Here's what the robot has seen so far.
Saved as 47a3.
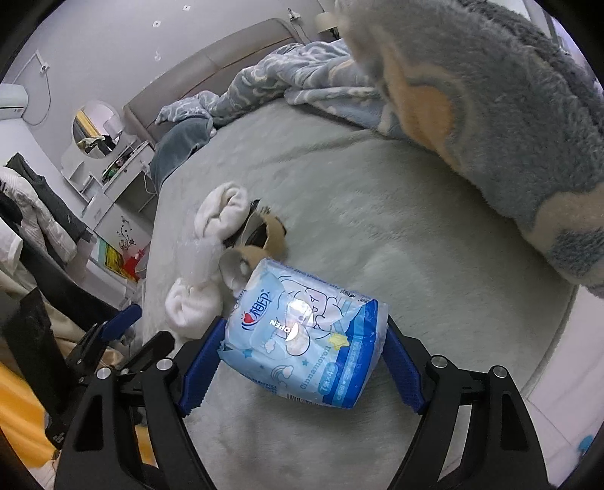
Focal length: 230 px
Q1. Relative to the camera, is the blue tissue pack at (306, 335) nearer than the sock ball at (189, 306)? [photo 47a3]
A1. Yes

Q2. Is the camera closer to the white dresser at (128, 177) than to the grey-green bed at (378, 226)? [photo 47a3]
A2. No

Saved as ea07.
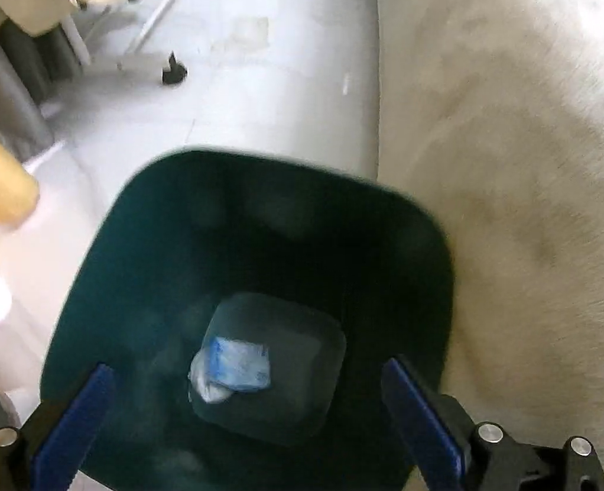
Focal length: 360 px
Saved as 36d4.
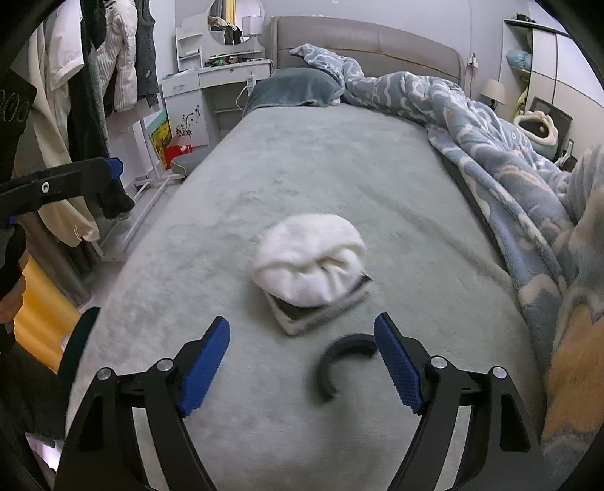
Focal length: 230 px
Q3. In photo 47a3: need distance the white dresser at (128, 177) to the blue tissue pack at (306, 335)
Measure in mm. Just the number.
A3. 1772

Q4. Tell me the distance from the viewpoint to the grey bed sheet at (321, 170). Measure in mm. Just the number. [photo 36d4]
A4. 338

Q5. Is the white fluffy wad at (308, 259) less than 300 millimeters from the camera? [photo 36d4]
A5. Yes

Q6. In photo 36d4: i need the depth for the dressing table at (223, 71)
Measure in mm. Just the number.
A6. 1098

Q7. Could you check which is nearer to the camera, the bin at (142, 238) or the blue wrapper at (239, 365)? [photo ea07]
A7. bin

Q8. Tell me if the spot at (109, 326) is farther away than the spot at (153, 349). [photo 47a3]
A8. Yes

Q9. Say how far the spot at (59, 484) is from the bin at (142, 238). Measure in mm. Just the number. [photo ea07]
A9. 208

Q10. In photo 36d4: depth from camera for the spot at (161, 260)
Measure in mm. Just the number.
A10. 207

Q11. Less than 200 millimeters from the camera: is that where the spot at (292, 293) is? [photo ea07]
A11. No

